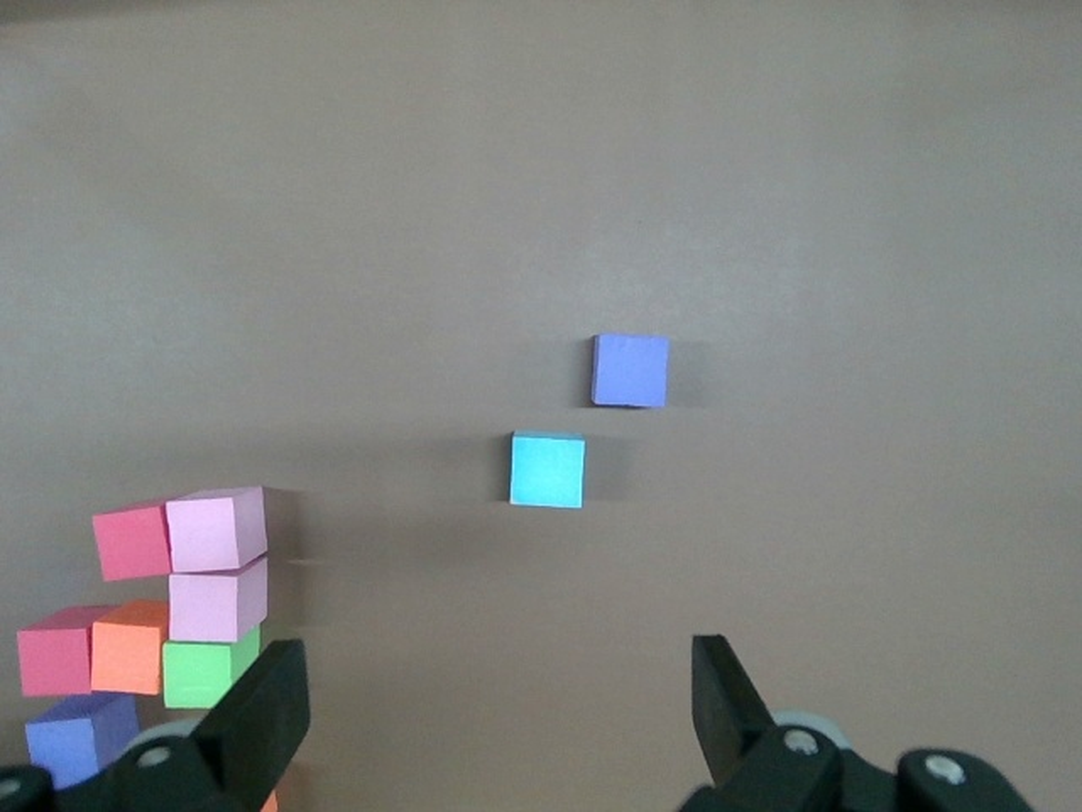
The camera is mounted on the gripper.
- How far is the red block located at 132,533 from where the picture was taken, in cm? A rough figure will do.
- The depth is 56 centimeters.
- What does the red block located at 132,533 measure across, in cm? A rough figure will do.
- Roughly 6 centimeters.
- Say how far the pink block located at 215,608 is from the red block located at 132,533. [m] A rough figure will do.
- Straight line: 0.10 meters.
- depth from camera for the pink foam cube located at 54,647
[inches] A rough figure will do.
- Approximately 22 inches.
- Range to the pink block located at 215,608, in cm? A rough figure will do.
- I'd estimate 56 centimeters.
